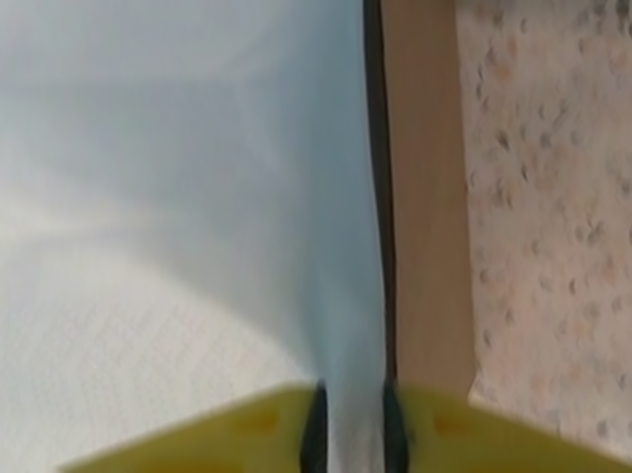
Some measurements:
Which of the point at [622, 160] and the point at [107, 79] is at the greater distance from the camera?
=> That's the point at [622, 160].
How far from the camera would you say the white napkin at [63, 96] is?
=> Approximately 10.5 centimeters.
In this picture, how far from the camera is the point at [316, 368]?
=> Around 10.0 centimeters.
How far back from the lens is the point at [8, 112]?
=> 11.0 centimeters or so.
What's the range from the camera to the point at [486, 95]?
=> Somewhere near 13.7 centimeters.
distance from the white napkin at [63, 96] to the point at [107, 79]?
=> The distance is about 0.9 centimeters.
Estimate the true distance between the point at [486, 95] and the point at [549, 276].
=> Looks like 4.0 centimeters.
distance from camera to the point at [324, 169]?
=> That's 9.1 centimeters.
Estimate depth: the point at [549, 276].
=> I'd estimate 14.4 centimeters.
